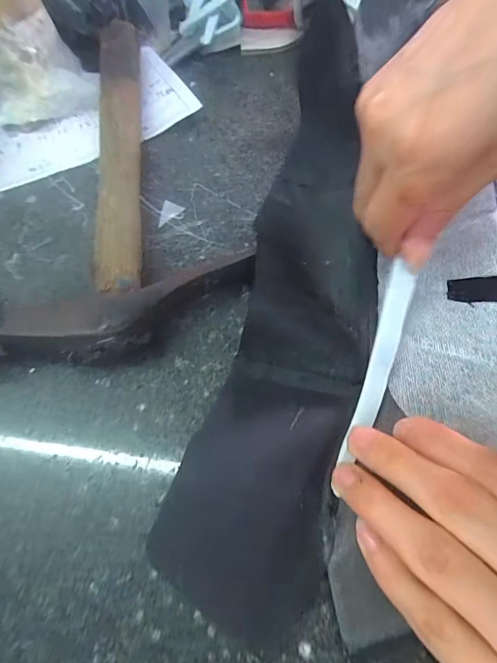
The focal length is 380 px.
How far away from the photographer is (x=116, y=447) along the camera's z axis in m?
0.17

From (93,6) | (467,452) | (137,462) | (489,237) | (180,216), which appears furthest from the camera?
(93,6)

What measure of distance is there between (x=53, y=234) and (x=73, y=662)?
197 mm

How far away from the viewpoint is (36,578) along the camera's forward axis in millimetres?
145

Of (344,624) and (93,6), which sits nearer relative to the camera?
(344,624)

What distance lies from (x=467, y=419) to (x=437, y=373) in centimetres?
2.3

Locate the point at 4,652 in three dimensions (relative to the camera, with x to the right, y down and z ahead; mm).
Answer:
(-87, 114, 135)

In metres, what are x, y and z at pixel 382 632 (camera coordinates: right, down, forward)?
(0.048, 0.108, 0.137)

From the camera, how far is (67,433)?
168mm

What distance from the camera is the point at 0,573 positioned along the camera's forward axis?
5.73 inches

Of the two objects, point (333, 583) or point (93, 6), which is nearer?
point (333, 583)

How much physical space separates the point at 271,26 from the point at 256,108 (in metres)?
0.09

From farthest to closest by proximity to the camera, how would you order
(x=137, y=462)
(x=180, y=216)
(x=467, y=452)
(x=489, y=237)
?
(x=180, y=216), (x=489, y=237), (x=137, y=462), (x=467, y=452)

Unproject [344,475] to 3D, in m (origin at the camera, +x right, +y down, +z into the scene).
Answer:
(0.039, 0.058, 0.154)

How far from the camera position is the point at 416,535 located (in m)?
0.13

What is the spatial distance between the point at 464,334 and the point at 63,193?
237 millimetres

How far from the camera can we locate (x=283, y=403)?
17.0 centimetres

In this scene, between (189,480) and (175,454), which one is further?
(175,454)

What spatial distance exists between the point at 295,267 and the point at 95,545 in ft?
0.51

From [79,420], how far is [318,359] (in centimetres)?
11.2

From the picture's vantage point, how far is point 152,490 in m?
0.16

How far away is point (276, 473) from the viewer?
15.3 centimetres

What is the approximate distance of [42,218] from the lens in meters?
0.22
